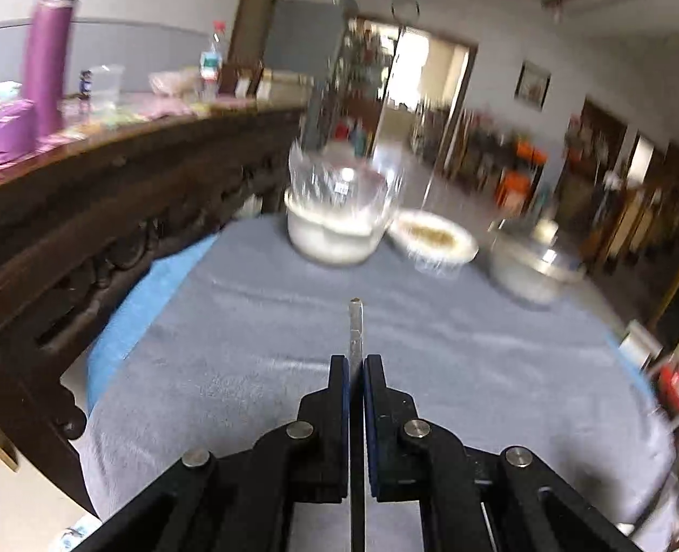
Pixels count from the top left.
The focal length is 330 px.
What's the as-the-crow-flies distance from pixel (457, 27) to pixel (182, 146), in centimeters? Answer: 468.8 centimeters.
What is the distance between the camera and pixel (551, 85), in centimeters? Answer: 341.6 centimeters.
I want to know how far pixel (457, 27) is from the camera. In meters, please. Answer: 3.345 meters.
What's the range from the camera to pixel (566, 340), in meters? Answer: 0.494 meters.
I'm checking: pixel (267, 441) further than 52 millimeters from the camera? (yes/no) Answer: Yes.
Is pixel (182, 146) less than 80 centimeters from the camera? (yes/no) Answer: Yes.
